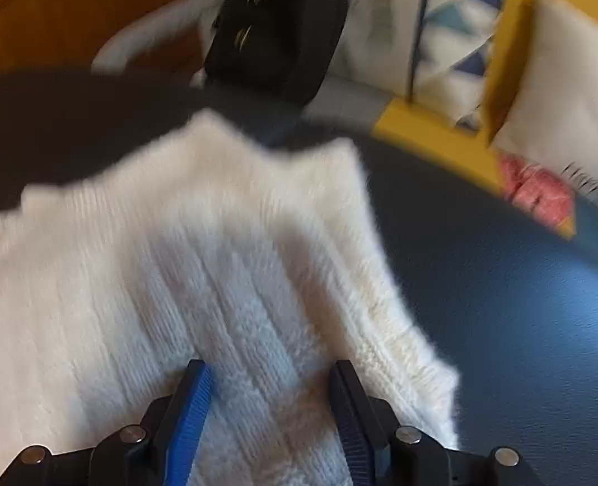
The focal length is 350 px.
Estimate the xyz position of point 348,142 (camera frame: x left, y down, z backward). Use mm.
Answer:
(-34, -69, -231)

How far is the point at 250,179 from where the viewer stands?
0.174m

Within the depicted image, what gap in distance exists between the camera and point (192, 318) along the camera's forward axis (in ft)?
0.430

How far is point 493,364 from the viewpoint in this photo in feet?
0.462

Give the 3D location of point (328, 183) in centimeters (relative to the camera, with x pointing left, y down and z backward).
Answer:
(-1.5, -3.0, -17.5)

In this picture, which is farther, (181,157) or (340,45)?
(340,45)

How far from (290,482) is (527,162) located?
1.923 feet

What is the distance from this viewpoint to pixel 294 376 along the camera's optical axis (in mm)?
119

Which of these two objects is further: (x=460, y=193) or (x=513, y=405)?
(x=460, y=193)

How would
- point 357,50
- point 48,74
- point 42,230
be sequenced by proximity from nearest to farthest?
1. point 42,230
2. point 48,74
3. point 357,50

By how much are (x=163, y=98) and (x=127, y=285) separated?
0.215 meters

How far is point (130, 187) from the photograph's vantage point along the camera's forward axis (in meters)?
0.184

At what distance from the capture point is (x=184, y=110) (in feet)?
0.876

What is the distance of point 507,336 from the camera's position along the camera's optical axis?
149 millimetres

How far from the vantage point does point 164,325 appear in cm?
13.0

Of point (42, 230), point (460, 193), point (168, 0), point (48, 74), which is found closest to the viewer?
point (42, 230)

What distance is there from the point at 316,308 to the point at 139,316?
73 millimetres

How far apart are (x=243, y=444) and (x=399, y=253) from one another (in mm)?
121

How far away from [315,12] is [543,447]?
0.558 m

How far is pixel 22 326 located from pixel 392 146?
246 millimetres

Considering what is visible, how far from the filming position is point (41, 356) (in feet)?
0.392

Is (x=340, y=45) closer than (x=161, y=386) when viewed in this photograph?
No

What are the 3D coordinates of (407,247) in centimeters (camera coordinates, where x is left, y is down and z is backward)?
(-5.8, 0.2, -18.0)
